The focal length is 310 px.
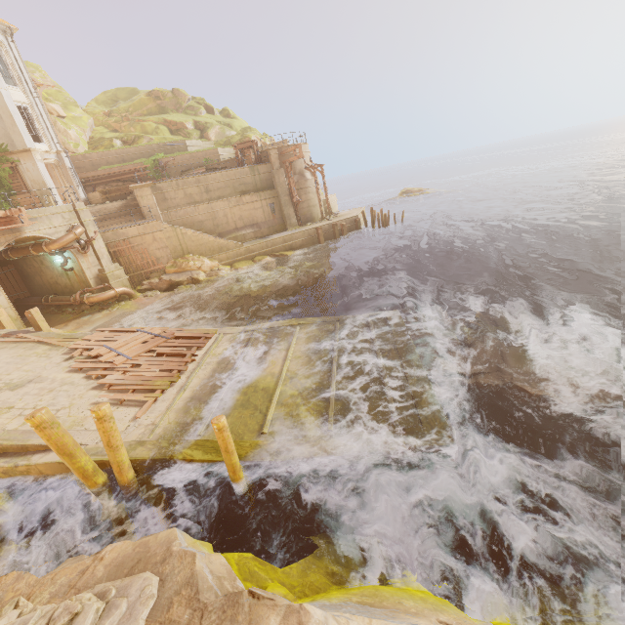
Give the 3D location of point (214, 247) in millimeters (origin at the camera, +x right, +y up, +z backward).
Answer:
(-7582, 5017, -24141)

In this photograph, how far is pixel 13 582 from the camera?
13.8ft

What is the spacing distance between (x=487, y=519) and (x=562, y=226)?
23550 millimetres

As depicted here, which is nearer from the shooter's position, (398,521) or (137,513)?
(398,521)

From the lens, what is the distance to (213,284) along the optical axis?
2239 cm

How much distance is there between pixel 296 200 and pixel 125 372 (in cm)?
2198

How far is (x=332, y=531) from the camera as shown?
6066 mm

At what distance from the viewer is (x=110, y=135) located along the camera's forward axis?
36.1 m

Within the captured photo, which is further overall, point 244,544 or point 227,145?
point 227,145

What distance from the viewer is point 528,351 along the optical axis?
9156 millimetres

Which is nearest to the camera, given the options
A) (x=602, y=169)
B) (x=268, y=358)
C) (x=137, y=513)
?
(x=137, y=513)

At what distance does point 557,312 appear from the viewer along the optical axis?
11672mm

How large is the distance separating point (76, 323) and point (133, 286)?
437 cm

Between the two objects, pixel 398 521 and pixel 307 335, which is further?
pixel 307 335

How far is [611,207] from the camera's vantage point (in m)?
23.7

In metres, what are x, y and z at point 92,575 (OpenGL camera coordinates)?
(-2.86, -3.41, -4.05)

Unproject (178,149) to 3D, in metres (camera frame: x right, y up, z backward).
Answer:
(-13.54, 16.40, -31.52)

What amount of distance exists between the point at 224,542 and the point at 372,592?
11.5 ft

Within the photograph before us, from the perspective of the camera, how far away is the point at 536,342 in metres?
9.65

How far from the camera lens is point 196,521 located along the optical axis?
6777mm

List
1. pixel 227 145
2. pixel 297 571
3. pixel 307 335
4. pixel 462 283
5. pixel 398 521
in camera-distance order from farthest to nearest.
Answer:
pixel 227 145, pixel 462 283, pixel 307 335, pixel 398 521, pixel 297 571

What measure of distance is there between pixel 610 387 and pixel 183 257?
2357cm

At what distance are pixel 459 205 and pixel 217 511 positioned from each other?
40868 millimetres
